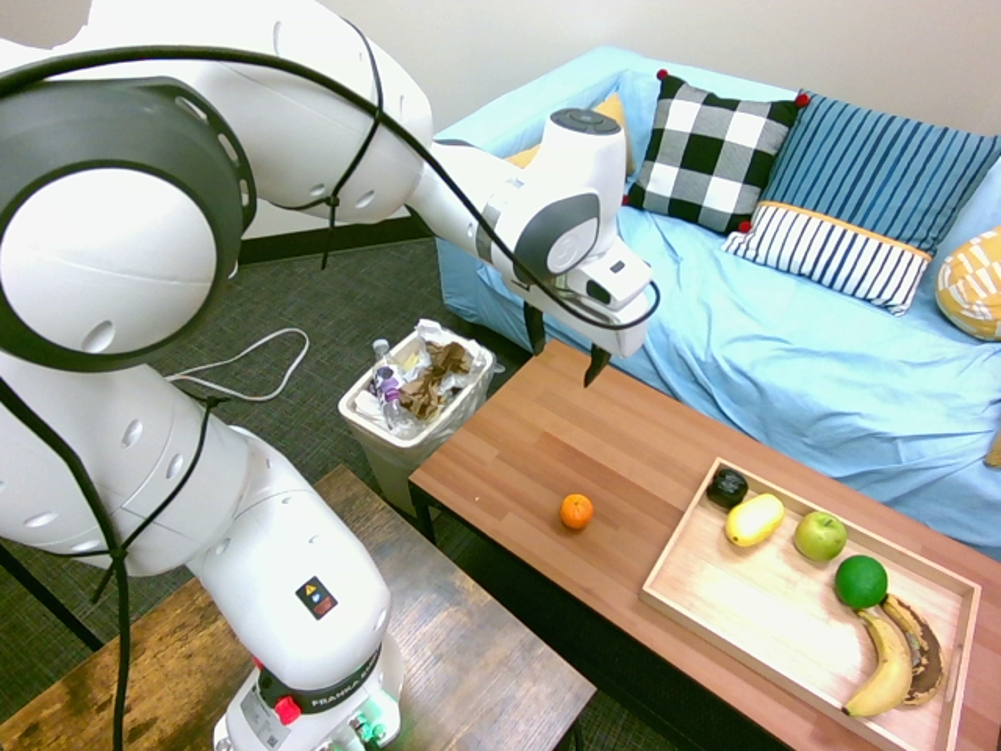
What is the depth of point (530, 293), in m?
0.79
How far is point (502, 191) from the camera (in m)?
0.58
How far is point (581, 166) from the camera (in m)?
0.58
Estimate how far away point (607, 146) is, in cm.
58.5
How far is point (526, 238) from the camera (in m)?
0.56
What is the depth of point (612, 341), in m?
0.73
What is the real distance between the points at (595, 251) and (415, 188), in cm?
31.0
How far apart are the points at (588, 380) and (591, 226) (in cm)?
27.0
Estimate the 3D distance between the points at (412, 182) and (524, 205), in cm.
19.1
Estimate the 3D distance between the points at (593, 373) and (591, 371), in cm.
0.3
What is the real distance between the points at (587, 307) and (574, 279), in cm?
5.6
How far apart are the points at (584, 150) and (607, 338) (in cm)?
23.1
